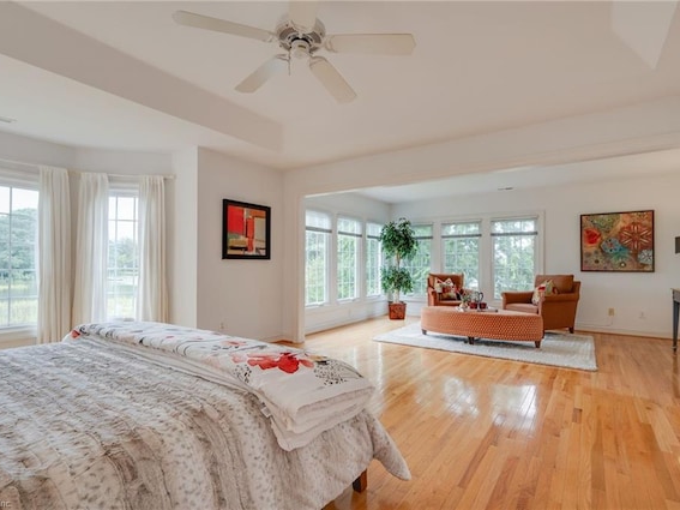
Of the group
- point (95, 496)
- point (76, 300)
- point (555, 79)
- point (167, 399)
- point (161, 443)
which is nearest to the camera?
point (95, 496)

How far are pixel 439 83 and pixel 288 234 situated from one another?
2845 mm

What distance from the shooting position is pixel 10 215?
353 cm

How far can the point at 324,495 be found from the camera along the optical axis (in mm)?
1425

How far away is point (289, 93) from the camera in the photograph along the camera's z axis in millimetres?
3133

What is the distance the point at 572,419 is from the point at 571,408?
0.71 ft

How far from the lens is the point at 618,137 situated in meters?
2.95

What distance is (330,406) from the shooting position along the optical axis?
144 centimetres

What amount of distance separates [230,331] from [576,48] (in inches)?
165

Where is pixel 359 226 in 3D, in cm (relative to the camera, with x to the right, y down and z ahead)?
(39, -57, 704)

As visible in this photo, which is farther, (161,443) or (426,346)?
(426,346)

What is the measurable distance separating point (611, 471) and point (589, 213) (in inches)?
199

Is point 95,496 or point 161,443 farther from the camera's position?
point 161,443

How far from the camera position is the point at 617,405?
273 centimetres

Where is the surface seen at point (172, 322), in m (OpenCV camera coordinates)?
(-1.94, 0.78, 4.20)

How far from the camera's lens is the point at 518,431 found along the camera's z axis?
2350 millimetres

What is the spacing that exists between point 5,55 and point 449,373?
13.7 feet

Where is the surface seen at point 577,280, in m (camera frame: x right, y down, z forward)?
(4.02, 0.42, 5.85)

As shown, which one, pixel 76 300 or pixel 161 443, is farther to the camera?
pixel 76 300

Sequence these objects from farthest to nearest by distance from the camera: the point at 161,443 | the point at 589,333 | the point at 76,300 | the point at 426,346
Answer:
the point at 589,333 > the point at 426,346 > the point at 76,300 > the point at 161,443

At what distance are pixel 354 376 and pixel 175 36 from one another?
2.45 meters

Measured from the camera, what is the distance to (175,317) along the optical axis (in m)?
4.19

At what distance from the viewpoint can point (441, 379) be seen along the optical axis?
11.1 ft
